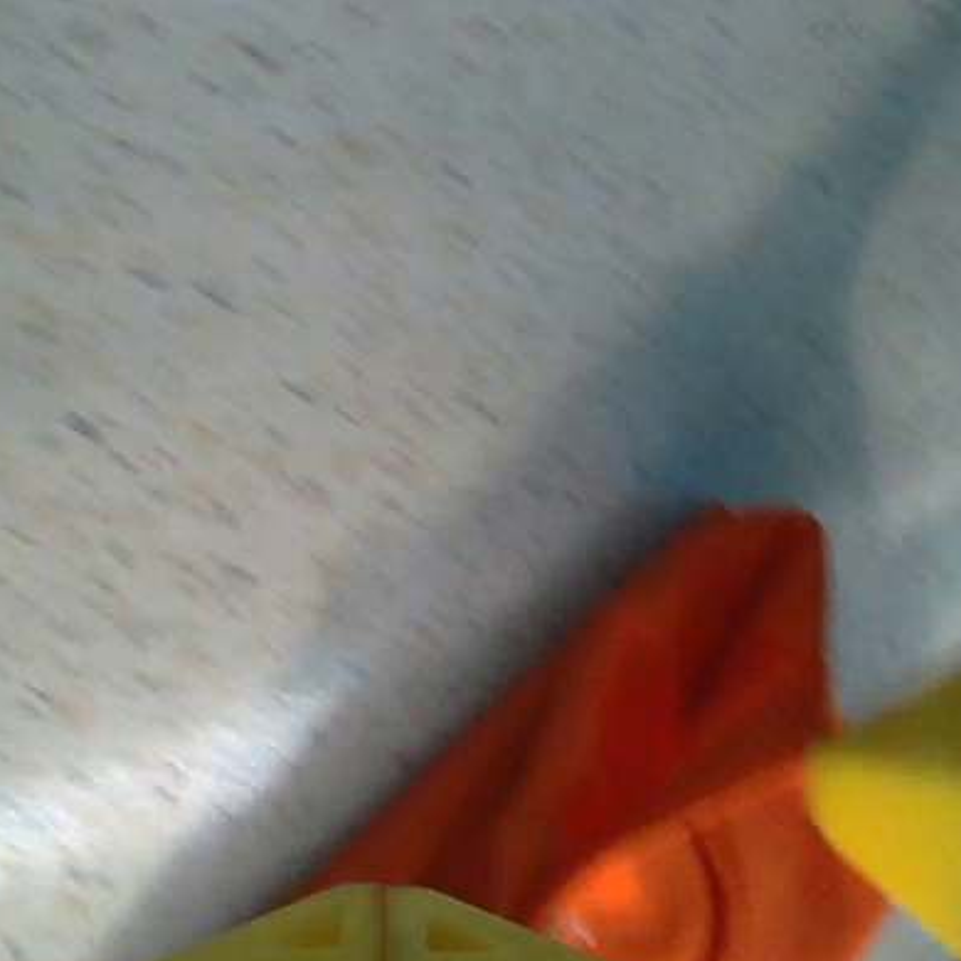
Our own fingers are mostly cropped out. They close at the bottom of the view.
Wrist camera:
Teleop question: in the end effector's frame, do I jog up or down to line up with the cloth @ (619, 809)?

Down.

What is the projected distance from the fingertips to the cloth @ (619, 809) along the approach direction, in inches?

3.2 inches.

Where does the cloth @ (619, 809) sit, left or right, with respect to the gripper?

Right.

